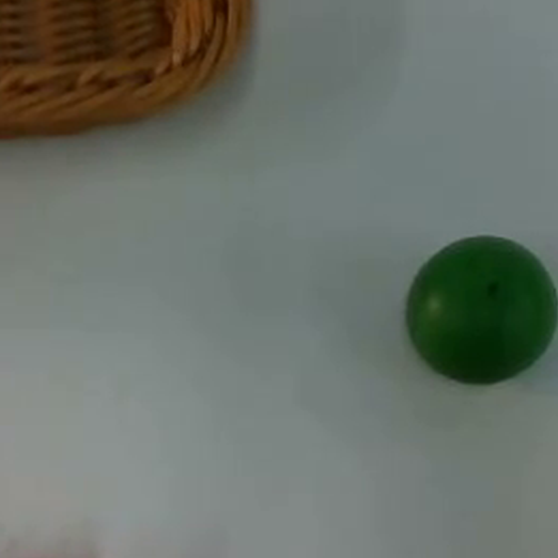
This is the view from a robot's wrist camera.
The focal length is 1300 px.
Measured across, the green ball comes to 4.3cm.
